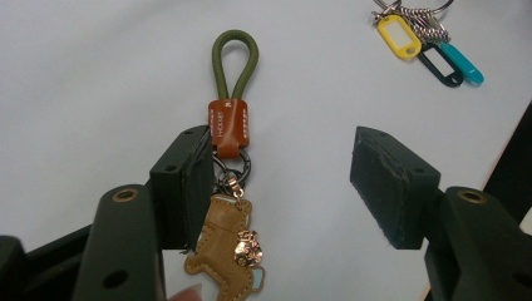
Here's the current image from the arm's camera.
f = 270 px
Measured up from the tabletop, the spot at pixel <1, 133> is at 0 mm.
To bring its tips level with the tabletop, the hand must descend 68 mm.
